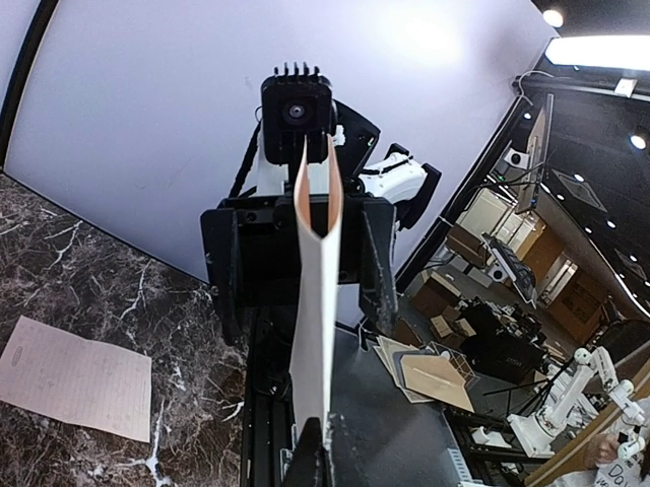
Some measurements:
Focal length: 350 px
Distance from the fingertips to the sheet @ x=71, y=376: 16.2 inches.
